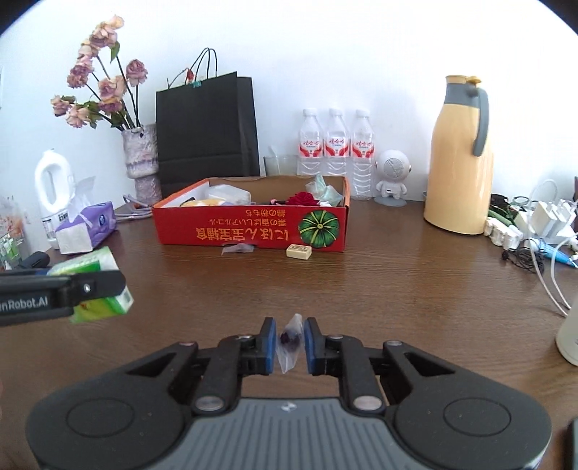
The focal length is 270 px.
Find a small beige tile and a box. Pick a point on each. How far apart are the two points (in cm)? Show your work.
Small beige tile: pixel (298, 251), depth ~ 37.8 cm
Box: pixel (249, 231), depth ~ 40.4 cm
Difference across the image ~ 8.0 cm
Depth difference = 40.4 - 37.8 = 2.6 cm
Total distance = sqrt(difference across the image**2 + depth difference**2) = sqrt(8.0**2 + 2.6**2) = 8.4 cm
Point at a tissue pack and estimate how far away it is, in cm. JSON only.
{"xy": [103, 308], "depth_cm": 15.8}
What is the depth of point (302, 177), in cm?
56.5
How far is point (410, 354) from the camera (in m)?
0.081
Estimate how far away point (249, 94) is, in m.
0.573
